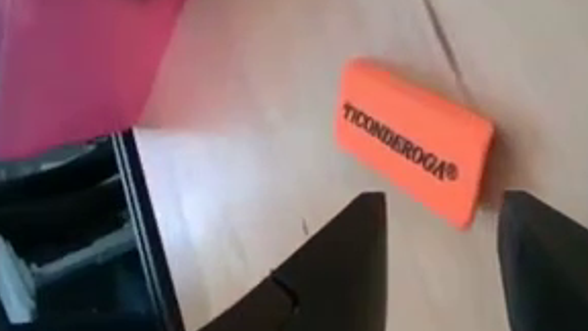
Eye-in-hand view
Pixel (127, 270) and pixel (470, 64): which one is nearer to the camera?
pixel (470, 64)

Kindly provide the distance between pixel (88, 246) and the eraser at pixel (415, 144). (Unit: mm)
1367 mm

So how far away from us is the eraser at pixel (415, 144) in this picture in mm?
146 mm

Which one is more distant from the lens: pixel (88, 246) or pixel (558, 50)?
pixel (88, 246)

Between pixel (131, 123) and pixel (480, 11), which is further from where the shot was taken?
pixel (131, 123)

Estimate the distance from the camera to pixel (148, 203). (Unit: mm)
370 mm

